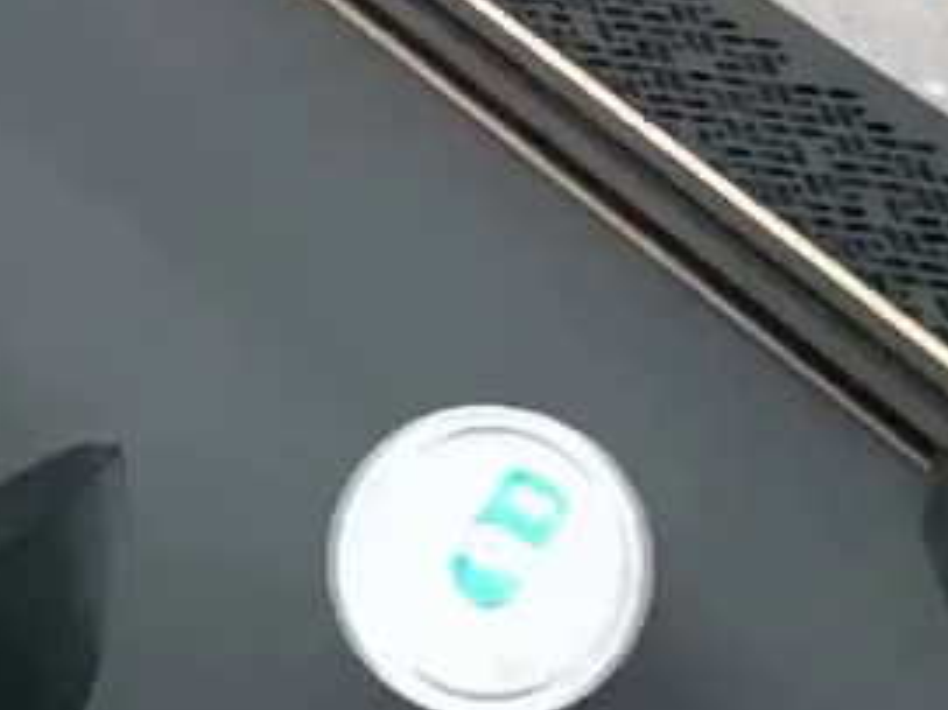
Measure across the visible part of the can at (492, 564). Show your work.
Physical size ≈ 5.4 cm
Endpoints: (330, 564), (648, 564)
Size in pixels = 648 - 330 = 318 px
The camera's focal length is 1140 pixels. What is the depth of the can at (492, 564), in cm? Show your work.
Depth = focal length · physical size / size in pixels = 1140 · 5.4 / 318 = 19.4 cm
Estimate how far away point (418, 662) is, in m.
0.189
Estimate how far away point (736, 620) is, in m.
0.316
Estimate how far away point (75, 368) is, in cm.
35.2
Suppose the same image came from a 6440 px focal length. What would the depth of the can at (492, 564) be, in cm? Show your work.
Depth = focal length · physical size / size in pixels = 6440 · 5.4 / 318 = 109.4 cm
